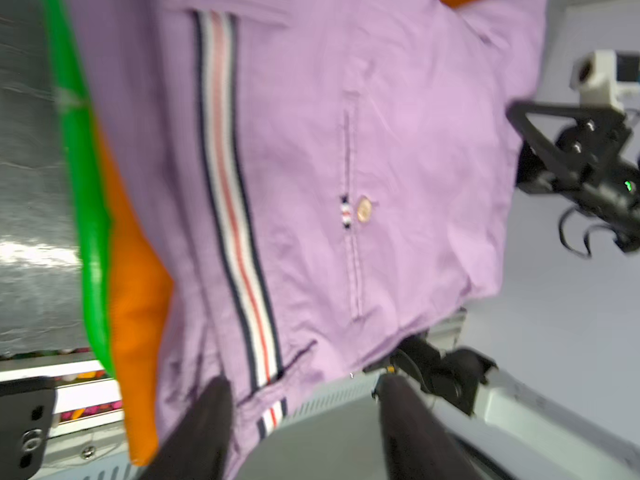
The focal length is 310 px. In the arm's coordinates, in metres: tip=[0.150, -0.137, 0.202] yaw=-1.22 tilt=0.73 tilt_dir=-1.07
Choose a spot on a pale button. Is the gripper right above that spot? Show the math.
Pale button: at (364, 207)
Where the gripper would land: (222, 314)
Gap right in the picture ≈ 0.121 m
Gap up in the picture ≈ 0.008 m
Picture right, in the arm's axes = (cos(yaw), sin(yaw)) = (cos(-1.22), sin(-1.22)) = (0.344, -0.939)
Picture up, in the arm's axes = (-sin(yaw), cos(yaw)) = (0.939, 0.344)
Move = gap right × picture right + gap up × picture up = 0.121 × (0.344, -0.939) + 0.008 × (0.939, 0.344) = (0.049, -0.111) m
Goal = tip + move = (0.150, -0.137) + (0.049, -0.111) = (0.199, -0.248) m
Distance to move = √(0.049² + (-0.111)²) = 0.121 m
Lined up (within 0.02 m)? 0.121 ≥ 0.02, so no
